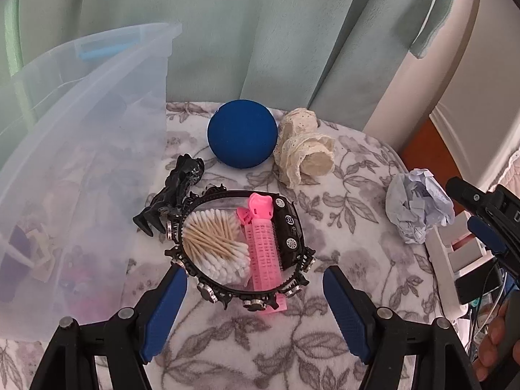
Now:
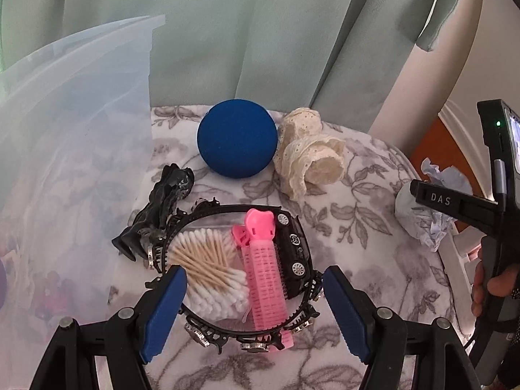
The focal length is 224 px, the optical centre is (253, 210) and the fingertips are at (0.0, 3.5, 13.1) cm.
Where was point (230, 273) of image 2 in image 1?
[234, 245]
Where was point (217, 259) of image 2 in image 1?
[224, 234]
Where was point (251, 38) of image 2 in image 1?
[256, 45]
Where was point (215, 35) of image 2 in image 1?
[222, 40]
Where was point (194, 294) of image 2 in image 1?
[204, 261]
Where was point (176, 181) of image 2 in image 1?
[189, 168]
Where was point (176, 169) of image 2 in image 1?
[188, 159]
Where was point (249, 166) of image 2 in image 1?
[252, 158]
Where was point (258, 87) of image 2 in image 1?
[261, 88]
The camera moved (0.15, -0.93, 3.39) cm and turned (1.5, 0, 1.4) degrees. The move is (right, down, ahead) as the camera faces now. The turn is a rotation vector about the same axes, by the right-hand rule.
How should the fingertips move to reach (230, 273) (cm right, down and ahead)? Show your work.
Match in image 1: (234, 245)
Lens distortion: small
Corrected for the turn = (234, 245) rotated by (-1.5, 0, -1.4) degrees = (235, 251)
Parallax in y = 251 - 273 = -22 px
Pixels from centre = 251 - 210 = 41 px
Depth = (focal length * move down - pixels from centre * move ahead) / parallax = (224 * (-0.93) - 41 * 3.39) / (-22) = (-208.32 - 138.99) / (-22) = -347.31 / (-22) = 15.8 cm
Right of the camera ~ -1.7 cm
Down from the camera ~ 4.6 cm
Offset = (right, down, depth) - fingertips = (-1.7, 4.6, 15.8) - (0.0, 3.5, 13.1) = (-1.7, 1.1, 2.7) cm
Between the fingers? no
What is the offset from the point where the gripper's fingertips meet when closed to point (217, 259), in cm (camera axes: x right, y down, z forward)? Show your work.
Match in image 1: (224, 234)
Lens distortion: too large to triangulate
Estimated depth ~ 15.9 cm
Right of the camera = (x - centre x) * depth / focal length = (217 - 253) * 15.9 / 224 = -2.6 cm
Down from the camera = (y - centre y) * depth / focal length = (259 - 210) * 15.9 / 224 = 3.5 cm
Offset = (right, down, depth) - fingertips = (-2.6, 3.5, 15.9) - (0.0, 3.5, 13.1) = (-2.6, 0.0, 2.8) cm
Between the fingers? no
